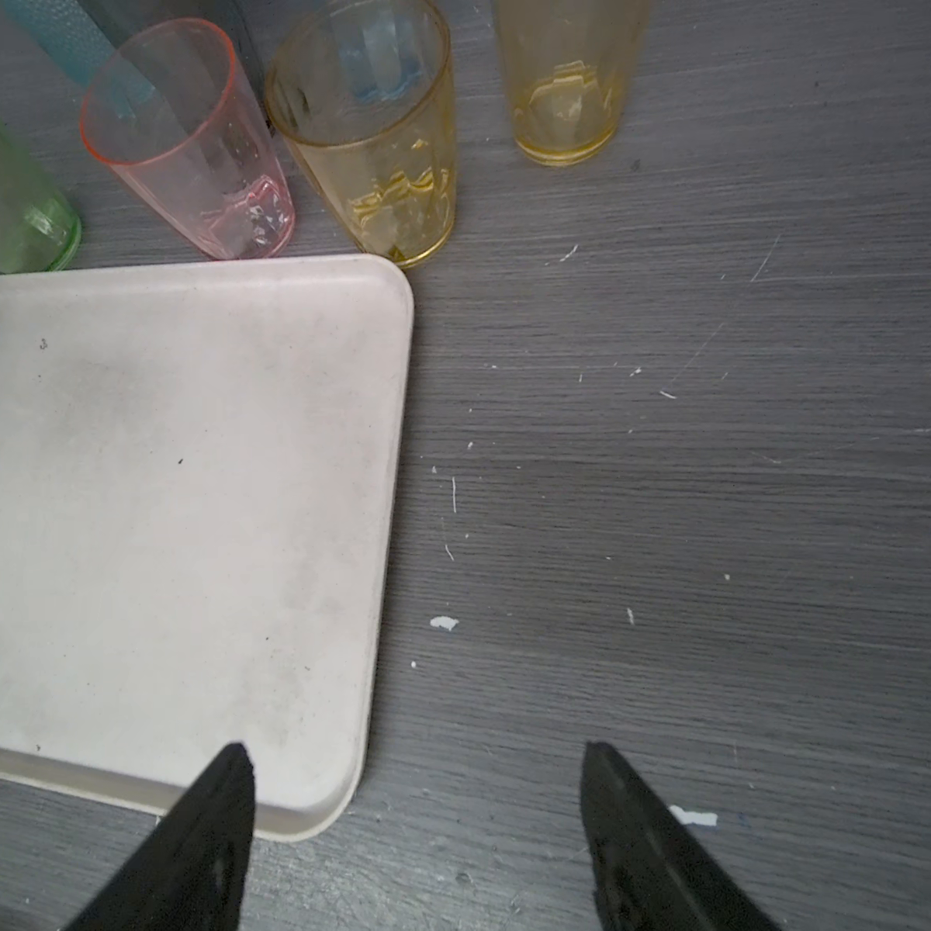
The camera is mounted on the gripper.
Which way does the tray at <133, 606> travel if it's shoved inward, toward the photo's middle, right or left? right
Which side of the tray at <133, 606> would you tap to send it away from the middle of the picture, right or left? right
